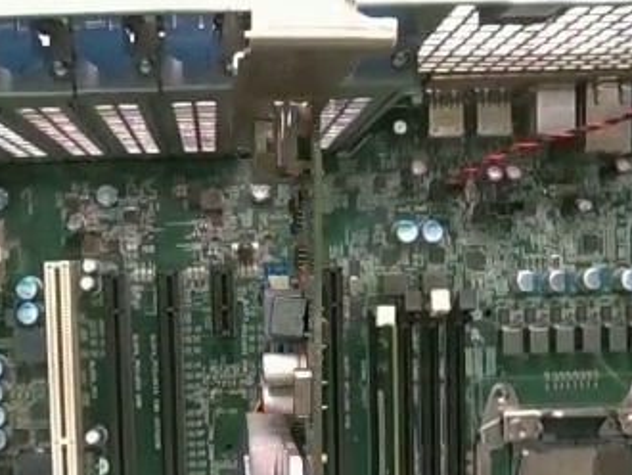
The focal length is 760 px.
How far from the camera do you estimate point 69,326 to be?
10.60 inches

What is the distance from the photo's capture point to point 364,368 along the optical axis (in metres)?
0.294

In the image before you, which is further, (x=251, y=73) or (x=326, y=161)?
(x=326, y=161)

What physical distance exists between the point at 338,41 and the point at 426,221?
0.176m

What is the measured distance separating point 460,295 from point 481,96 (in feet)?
0.242

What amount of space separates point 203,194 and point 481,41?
0.116 meters

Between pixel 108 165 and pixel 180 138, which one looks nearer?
pixel 180 138

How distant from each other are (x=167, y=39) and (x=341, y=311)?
0.148 meters

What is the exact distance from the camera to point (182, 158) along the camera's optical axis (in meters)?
0.289

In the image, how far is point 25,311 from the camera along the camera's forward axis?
272 millimetres

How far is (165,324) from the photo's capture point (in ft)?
0.914

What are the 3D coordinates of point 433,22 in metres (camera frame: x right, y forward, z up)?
(0.027, 0.187, 0.051)

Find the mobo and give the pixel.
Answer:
(525,244)

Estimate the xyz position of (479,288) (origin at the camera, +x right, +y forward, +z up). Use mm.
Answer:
(63, 302, -20)

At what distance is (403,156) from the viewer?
300 millimetres

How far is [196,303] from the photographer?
11.32 inches

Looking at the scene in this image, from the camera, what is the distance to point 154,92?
0.185m

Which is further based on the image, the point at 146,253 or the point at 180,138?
the point at 146,253
